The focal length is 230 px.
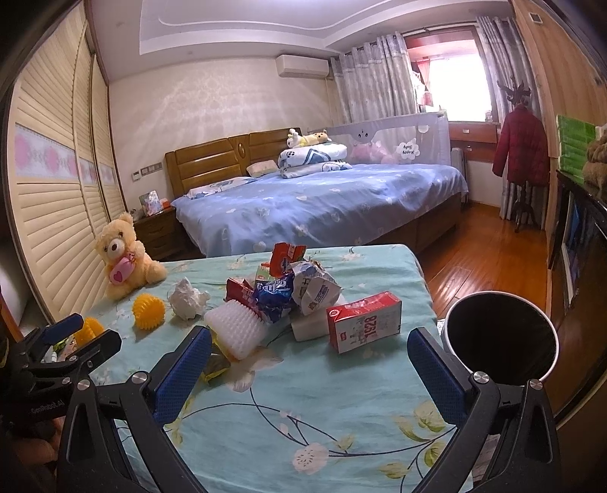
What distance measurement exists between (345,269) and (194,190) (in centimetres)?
199.1

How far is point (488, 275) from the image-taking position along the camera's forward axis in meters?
1.01

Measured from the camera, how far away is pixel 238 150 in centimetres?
227.8

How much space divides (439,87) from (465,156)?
39.10 inches

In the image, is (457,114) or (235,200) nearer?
(235,200)

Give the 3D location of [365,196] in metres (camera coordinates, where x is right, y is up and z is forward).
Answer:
(0.221, 0.248, 0.862)

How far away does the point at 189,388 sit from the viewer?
0.254 ft

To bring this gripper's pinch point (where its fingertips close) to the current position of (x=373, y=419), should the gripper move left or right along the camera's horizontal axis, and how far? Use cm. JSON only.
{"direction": "right", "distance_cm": 5.8}

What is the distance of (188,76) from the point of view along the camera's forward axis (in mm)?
1669

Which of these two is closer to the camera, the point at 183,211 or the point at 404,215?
the point at 404,215

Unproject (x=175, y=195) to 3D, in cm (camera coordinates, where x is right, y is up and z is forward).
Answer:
(-131.9, 64.2, 199.3)

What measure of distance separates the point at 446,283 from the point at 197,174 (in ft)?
7.64

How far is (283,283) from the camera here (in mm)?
292

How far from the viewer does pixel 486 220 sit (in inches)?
65.73

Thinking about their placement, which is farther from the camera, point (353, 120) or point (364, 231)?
point (353, 120)

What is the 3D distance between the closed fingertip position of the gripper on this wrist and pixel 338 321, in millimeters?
112

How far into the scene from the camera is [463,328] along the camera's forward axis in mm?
307

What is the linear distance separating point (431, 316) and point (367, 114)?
9.910 feet

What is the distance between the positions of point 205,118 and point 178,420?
2.63 metres

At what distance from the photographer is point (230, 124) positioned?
7.089 ft

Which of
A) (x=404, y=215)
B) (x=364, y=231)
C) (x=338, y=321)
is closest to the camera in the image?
(x=338, y=321)

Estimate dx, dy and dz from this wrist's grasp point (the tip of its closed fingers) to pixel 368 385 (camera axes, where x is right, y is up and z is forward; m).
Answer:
(0.060, -0.089, 0.078)

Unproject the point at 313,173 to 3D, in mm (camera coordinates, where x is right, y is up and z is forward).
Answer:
(38, 687, 1769)

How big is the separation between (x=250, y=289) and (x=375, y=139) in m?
2.16

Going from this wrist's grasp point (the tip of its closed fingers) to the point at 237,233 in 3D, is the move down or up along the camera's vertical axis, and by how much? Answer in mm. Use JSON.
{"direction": "up", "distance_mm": 114}

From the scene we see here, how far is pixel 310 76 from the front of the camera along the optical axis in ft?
8.08

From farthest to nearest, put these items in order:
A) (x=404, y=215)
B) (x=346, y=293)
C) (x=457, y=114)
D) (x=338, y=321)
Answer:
(x=457, y=114), (x=404, y=215), (x=346, y=293), (x=338, y=321)
